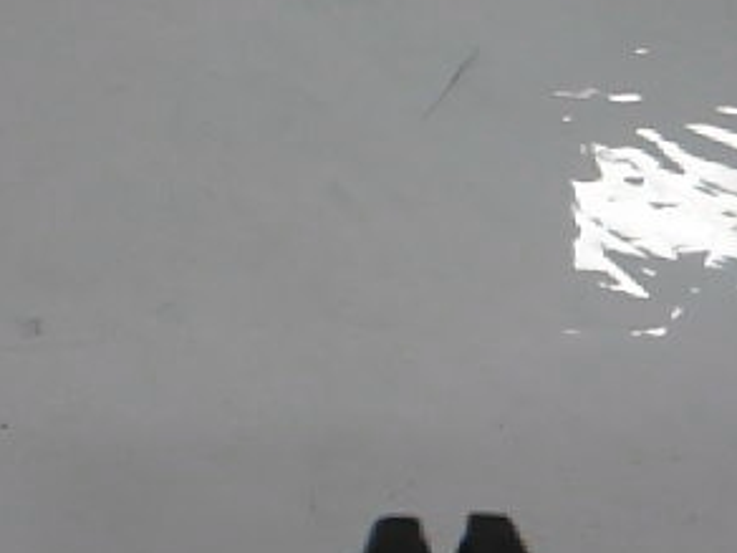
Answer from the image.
Can you measure point <172, 428> to the thin dark scratch at <453, 82>, in millimeters?
Approximately 82 mm
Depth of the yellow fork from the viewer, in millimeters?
Yellow fork not found
